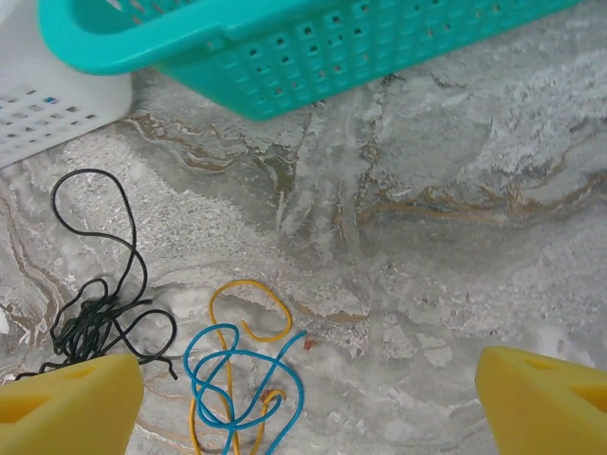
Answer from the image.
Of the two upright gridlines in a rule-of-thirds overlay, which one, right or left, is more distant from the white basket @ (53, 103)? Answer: right
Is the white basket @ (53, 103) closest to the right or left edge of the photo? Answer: left
